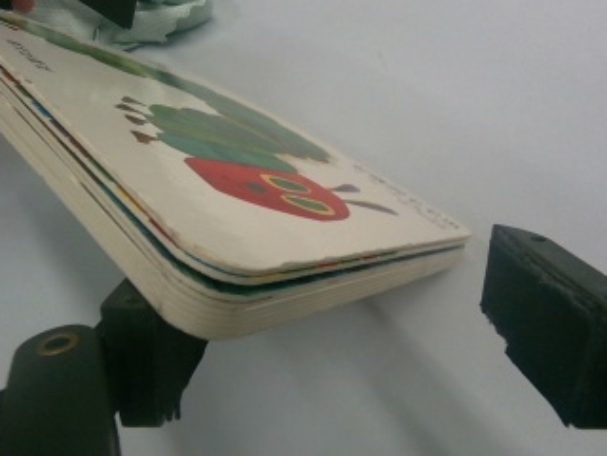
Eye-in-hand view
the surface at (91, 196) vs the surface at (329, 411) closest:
The surface at (91, 196).
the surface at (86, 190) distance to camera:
0.075m.
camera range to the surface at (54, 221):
0.210m.
